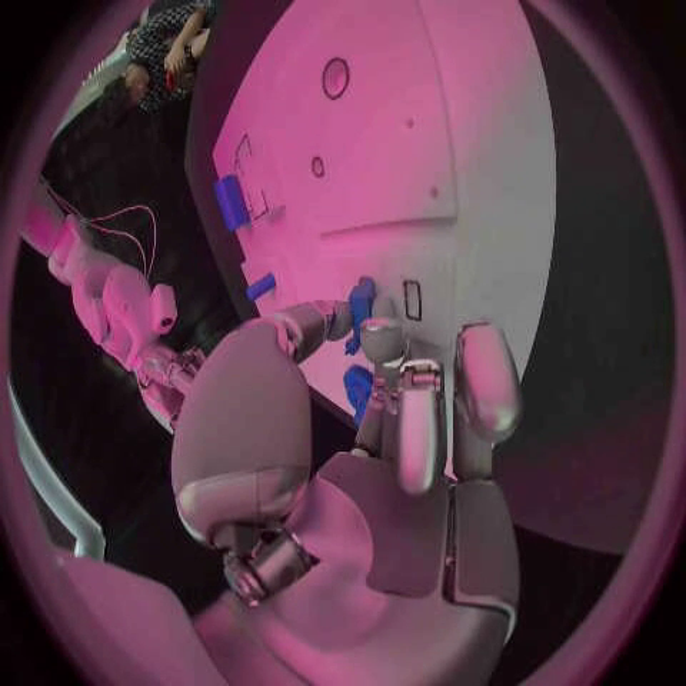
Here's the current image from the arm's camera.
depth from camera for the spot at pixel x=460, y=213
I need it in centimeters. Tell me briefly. It's about 8.4 cm away.
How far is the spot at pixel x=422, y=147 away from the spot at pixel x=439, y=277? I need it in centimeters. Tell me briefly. They're about 6.1 cm apart.
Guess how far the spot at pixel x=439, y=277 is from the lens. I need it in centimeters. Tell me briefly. The spot at pixel x=439, y=277 sits about 10.7 cm away.
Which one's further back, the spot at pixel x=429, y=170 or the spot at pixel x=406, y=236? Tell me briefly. the spot at pixel x=406, y=236
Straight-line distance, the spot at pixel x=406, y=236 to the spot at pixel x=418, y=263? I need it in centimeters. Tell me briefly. roughly 1.5 cm
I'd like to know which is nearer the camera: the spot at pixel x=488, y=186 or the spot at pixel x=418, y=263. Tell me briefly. The closer one is the spot at pixel x=488, y=186.
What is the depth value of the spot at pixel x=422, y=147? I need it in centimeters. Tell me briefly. It's roughly 7.7 cm from the lens.
